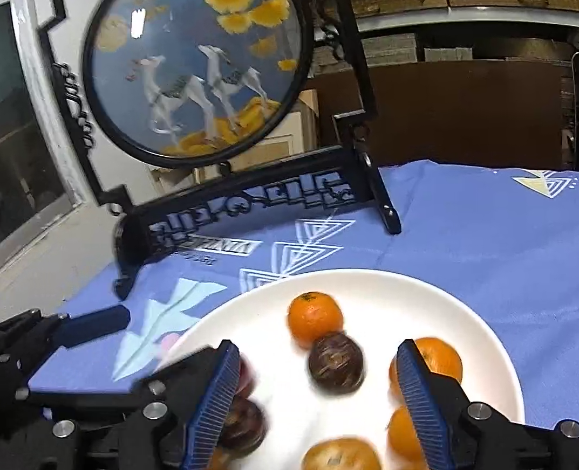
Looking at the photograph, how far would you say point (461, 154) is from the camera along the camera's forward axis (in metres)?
0.930

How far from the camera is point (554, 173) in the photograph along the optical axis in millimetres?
382

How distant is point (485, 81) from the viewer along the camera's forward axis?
784 millimetres

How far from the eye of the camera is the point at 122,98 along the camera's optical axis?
37.0 centimetres

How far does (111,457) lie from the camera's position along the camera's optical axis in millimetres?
60

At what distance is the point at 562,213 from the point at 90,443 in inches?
17.84

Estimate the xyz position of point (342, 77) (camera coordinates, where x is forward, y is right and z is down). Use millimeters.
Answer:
(1038, 169, -541)

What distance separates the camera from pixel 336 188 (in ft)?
1.432

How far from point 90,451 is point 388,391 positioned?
18.8 centimetres

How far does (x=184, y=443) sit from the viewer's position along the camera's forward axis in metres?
0.064

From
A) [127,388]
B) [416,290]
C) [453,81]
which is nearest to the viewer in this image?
[416,290]

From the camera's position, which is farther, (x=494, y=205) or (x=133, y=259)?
(x=133, y=259)

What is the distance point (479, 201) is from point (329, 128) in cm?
83.9

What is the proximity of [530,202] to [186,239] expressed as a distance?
18.64 inches

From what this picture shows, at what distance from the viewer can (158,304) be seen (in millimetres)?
377

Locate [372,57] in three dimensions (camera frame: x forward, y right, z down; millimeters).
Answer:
(995, 266, -610)
